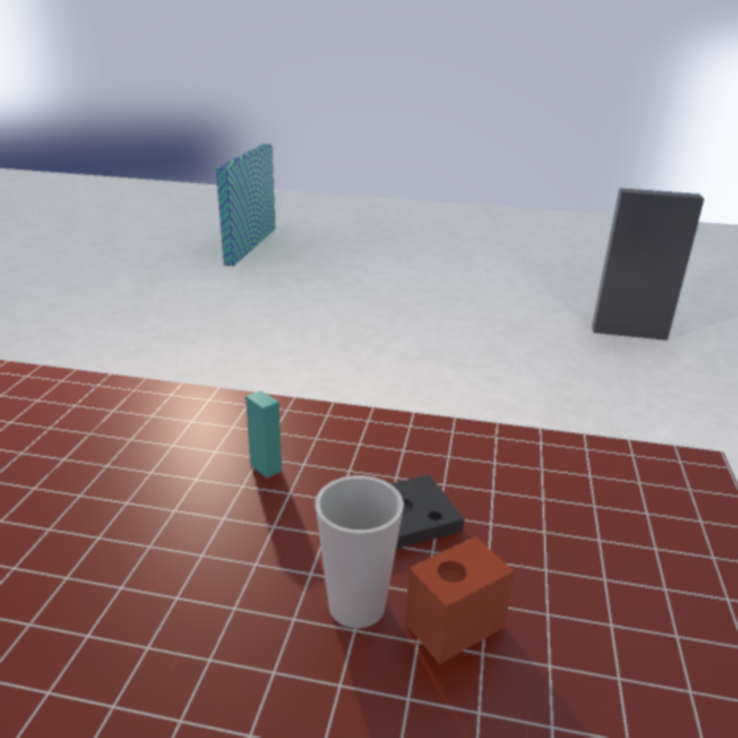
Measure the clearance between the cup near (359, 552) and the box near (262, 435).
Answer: around 16.0 centimeters
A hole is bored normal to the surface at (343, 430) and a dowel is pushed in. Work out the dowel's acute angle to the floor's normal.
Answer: around 0 degrees
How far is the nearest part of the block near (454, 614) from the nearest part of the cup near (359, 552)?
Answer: around 1.4 centimeters
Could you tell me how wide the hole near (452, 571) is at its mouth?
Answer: around 2.2 centimeters
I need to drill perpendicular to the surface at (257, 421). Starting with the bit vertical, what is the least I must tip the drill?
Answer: around 90 degrees
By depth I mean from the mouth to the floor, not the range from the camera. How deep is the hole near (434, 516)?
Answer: around 0.7 centimeters
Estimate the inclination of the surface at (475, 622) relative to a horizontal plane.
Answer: around 90 degrees
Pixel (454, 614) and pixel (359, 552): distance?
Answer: around 8.3 centimeters
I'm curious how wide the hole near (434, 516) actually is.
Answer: around 1.4 centimeters
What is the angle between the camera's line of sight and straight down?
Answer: around 62 degrees
